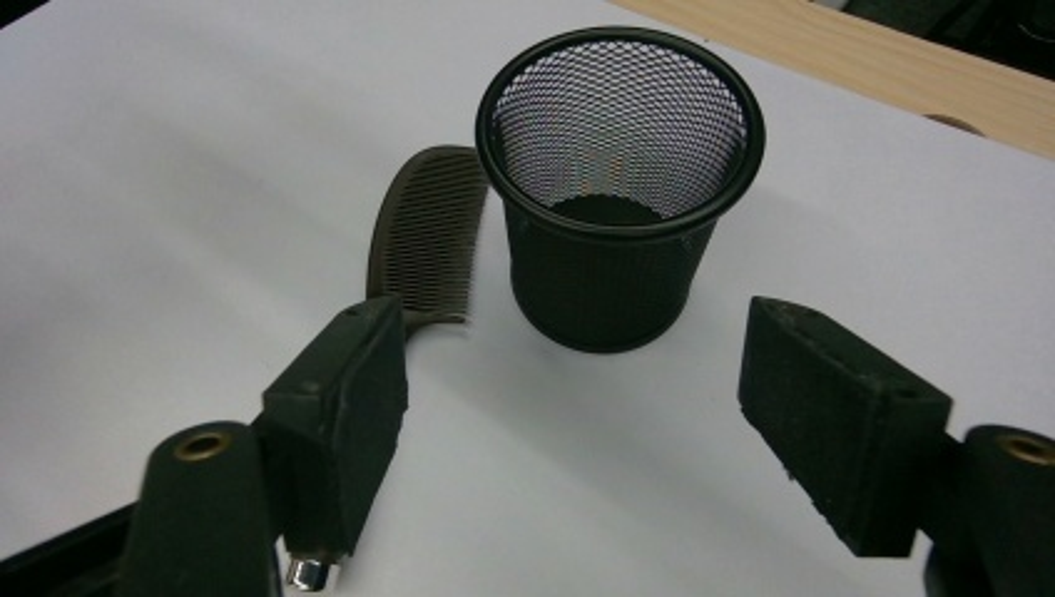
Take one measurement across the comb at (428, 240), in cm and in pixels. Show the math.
Actual size ≈ 4.9 cm
Endpoints: (375, 233), (473, 247)
Apparent size = √((473 − 375)² + (247 − 233)²) = 99 px
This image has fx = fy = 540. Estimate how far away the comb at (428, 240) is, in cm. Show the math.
Depth = focal length × actual size ÷ apparent size = 540 × 4.9 ÷ 99 = 26.7 cm
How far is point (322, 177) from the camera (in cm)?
29.3
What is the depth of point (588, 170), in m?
0.24
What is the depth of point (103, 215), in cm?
28.8
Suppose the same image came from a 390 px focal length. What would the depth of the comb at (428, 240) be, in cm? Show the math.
Depth = focal length × actual size ÷ apparent size = 390 × 4.9 ÷ 99 = 19.3 cm
